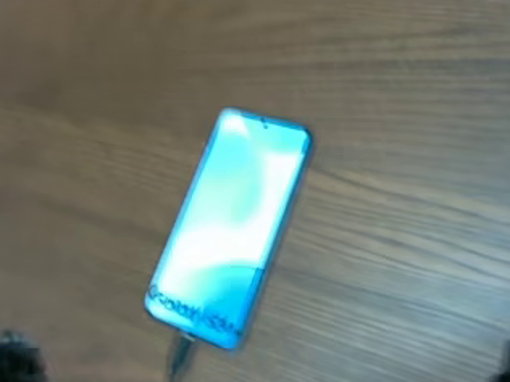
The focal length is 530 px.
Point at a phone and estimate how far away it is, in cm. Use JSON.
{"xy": [212, 268], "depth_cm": 35.6}
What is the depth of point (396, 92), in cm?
36.4
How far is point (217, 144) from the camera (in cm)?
38.7
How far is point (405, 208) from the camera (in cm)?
33.7
